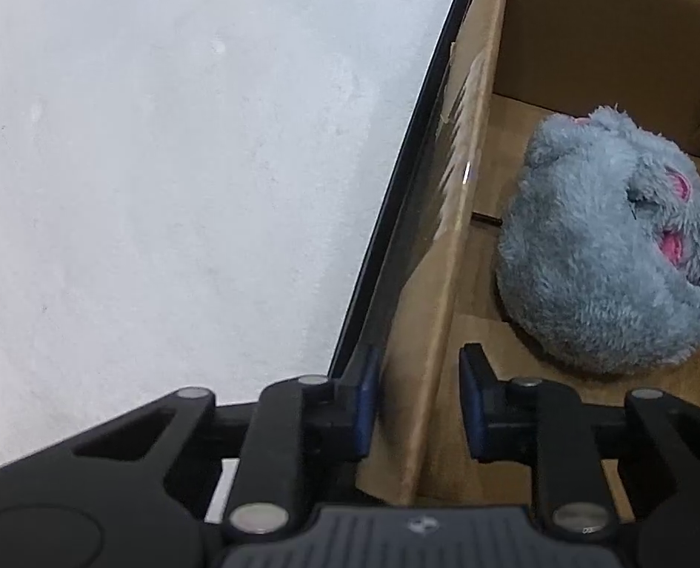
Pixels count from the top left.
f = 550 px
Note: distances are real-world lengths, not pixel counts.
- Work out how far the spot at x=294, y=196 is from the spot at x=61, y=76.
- 16.0 centimetres
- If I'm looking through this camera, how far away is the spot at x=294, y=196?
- 23.2 centimetres
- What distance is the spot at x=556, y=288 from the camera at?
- 16.1 centimetres
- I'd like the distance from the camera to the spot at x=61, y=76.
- 25.9 centimetres
